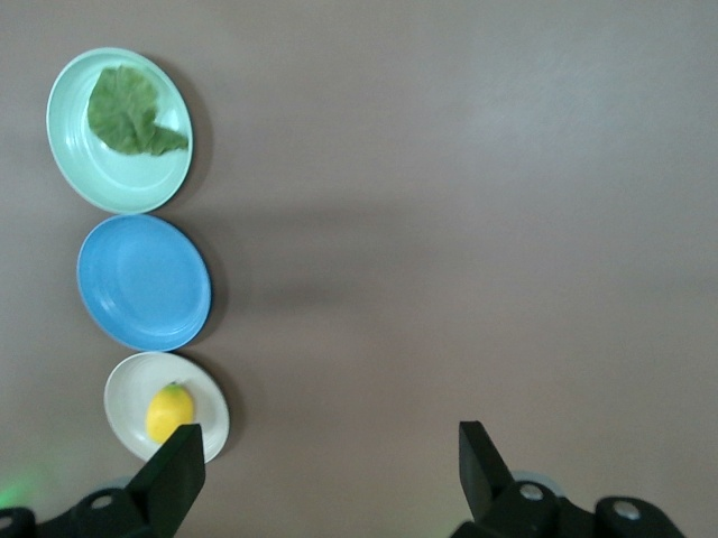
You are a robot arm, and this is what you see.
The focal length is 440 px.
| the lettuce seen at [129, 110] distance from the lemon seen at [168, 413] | 15.7in |
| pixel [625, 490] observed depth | 22.9in |
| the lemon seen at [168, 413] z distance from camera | 23.5in |
